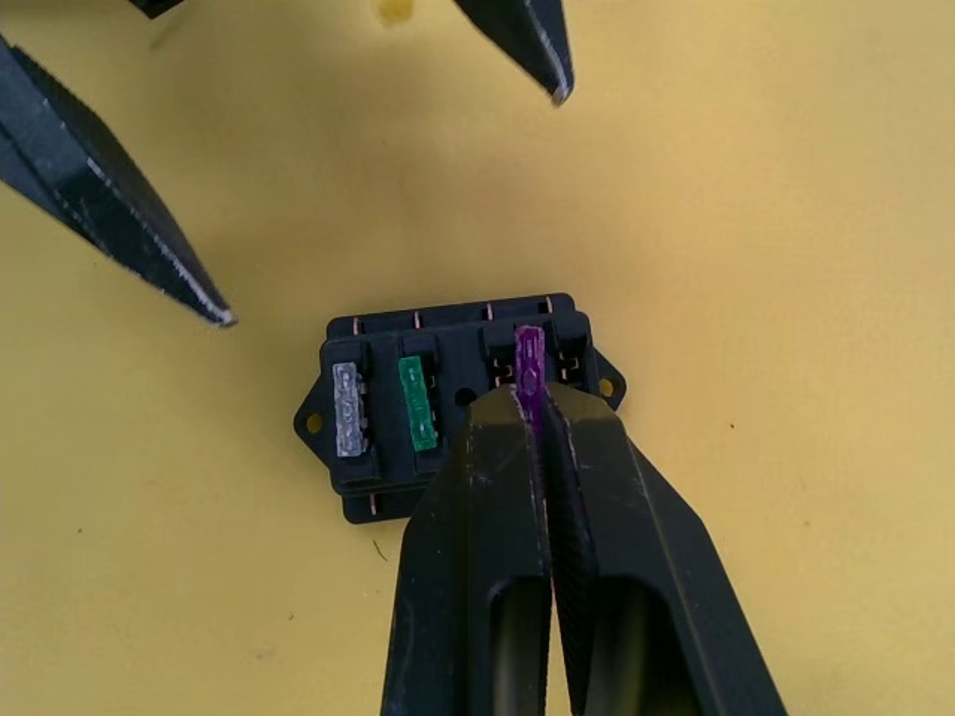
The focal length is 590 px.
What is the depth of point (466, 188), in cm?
16.0
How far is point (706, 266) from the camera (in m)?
0.16
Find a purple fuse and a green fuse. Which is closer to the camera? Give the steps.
Purple fuse: at (528, 376), depth ≈ 9.4 cm
Green fuse: at (409, 366), depth ≈ 13.5 cm
Depths: 9.4 < 13.5
Answer: purple fuse
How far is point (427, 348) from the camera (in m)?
0.14
